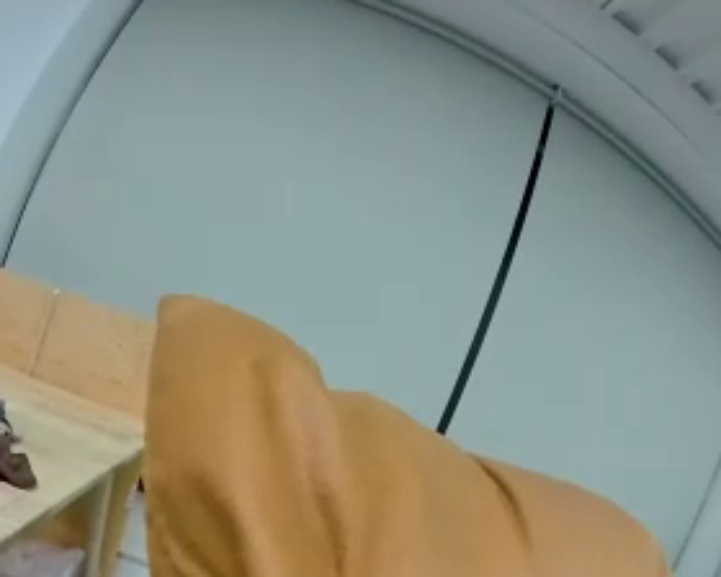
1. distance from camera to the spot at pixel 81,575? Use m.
0.679
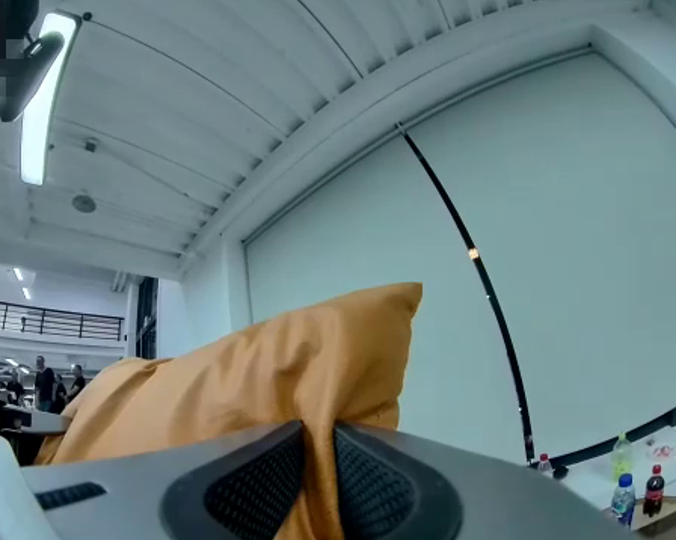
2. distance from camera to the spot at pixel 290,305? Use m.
1.666
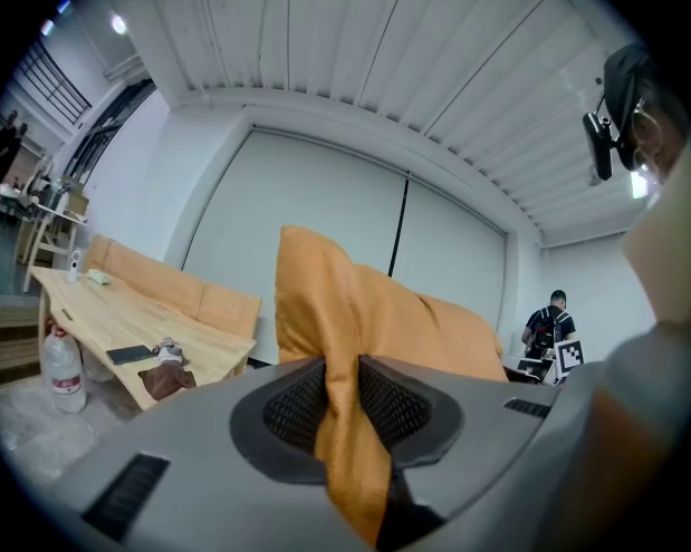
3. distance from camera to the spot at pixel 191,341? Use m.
0.574
